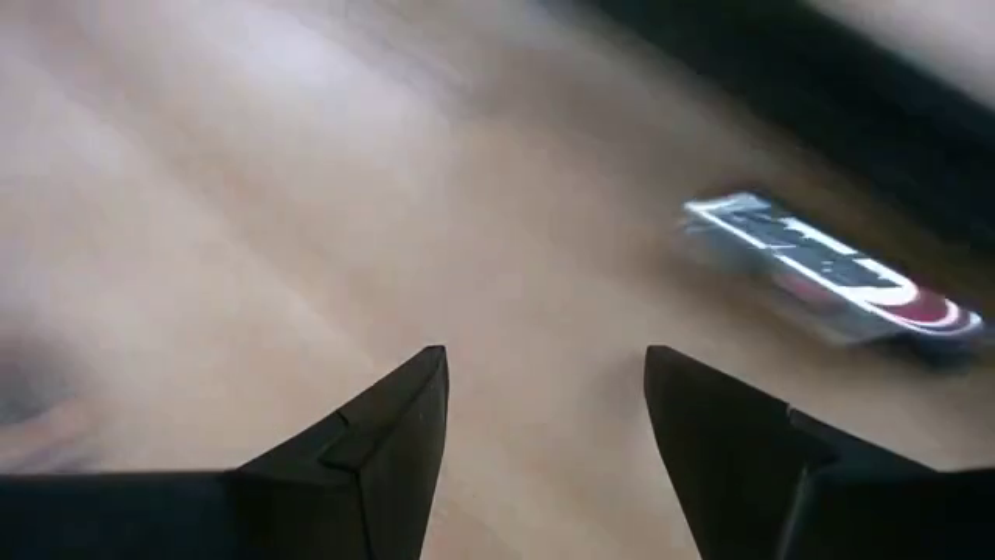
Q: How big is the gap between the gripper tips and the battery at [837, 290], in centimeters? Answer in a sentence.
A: The battery at [837, 290] is located 5.4cm from the end effector's fingertips.
